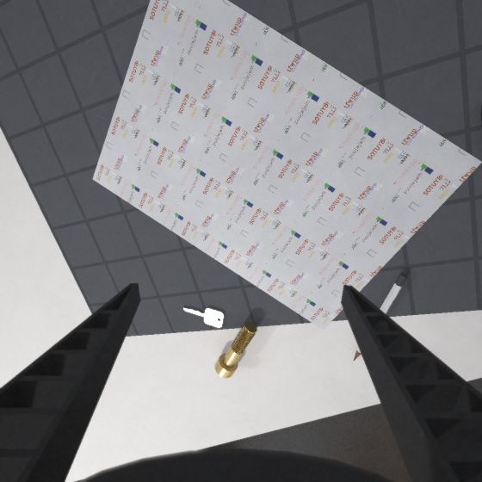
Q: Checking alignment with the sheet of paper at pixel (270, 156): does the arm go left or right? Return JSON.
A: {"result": "right"}
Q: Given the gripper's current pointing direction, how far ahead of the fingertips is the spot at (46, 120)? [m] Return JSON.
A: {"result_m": 0.262}
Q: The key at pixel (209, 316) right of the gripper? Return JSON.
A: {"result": false}
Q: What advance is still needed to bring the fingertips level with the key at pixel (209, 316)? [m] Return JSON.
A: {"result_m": 0.205}
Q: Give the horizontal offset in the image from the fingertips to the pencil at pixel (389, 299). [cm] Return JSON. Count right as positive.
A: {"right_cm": 14.0}
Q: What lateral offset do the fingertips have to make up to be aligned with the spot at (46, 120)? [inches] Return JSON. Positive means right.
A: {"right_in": -8.0}
